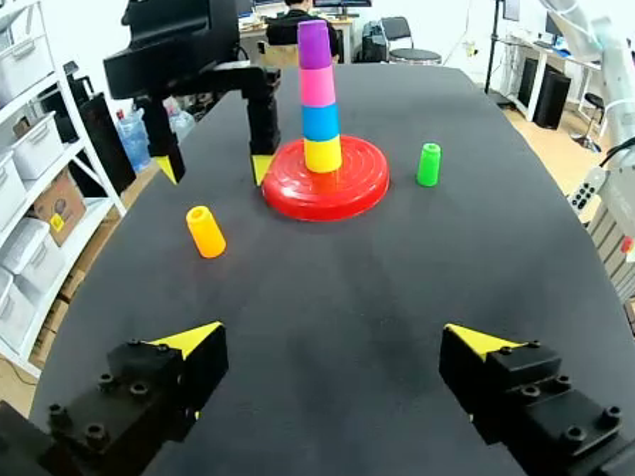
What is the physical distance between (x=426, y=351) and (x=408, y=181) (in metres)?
0.24

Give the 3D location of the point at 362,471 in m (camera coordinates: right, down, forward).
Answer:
(0.030, 0.173, 0.169)

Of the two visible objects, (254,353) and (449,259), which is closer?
(254,353)

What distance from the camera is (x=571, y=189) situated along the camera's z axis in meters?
1.45

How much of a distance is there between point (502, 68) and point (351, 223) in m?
3.29

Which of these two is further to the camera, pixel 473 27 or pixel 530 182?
pixel 473 27

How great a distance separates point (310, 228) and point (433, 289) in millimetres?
155

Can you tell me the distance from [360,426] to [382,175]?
288 mm

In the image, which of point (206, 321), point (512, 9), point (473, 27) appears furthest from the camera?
point (473, 27)

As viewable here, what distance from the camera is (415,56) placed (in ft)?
6.00

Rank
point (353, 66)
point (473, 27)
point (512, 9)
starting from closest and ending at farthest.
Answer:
1. point (353, 66)
2. point (512, 9)
3. point (473, 27)

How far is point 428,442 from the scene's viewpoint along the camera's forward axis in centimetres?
17.7

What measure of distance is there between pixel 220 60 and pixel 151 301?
0.25 meters

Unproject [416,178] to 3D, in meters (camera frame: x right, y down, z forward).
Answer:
(0.137, -0.082, 0.391)

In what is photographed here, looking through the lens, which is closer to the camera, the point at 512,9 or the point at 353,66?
the point at 353,66

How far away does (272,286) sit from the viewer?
11.60 inches

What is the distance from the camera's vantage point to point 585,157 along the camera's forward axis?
170.9 cm

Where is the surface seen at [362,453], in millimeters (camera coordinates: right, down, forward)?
(31, 162, 179)

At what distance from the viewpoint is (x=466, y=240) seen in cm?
30.8

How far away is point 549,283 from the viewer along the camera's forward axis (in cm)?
25.2

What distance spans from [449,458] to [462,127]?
529 mm

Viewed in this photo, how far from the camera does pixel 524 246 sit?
0.957ft

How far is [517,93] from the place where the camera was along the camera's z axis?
7.642 ft
